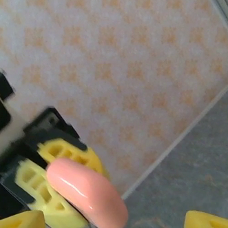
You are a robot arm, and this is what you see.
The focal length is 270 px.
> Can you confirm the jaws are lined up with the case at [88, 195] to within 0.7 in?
No
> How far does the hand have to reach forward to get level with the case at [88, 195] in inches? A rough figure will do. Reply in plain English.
In the gripper's forward direction, the gap from the tips to the case at [88, 195] measures 2 in.
